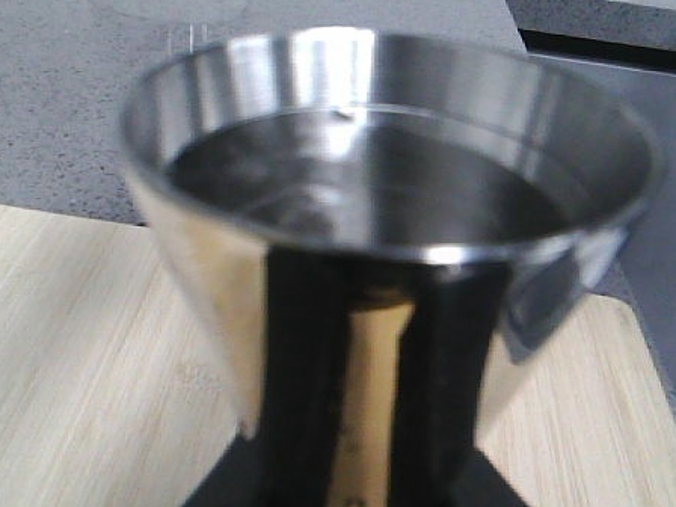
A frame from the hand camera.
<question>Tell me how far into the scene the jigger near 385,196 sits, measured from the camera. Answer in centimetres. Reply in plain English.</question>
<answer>It's about 10.9 centimeters away.</answer>
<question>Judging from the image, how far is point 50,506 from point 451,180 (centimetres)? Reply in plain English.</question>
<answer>~14.5 centimeters</answer>
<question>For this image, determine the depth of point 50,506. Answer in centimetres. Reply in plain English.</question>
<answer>I'd say 19.4 centimeters.</answer>
